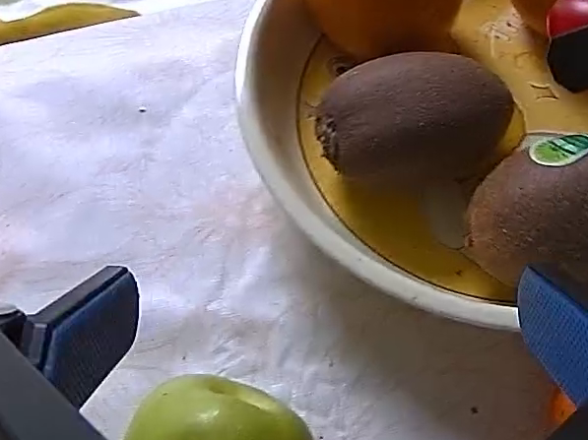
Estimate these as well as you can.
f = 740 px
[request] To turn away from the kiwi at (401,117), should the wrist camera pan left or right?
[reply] left
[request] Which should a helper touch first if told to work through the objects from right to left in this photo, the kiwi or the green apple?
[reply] the kiwi
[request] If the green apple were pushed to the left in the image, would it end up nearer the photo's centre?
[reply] no
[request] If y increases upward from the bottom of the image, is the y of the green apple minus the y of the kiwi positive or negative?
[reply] negative
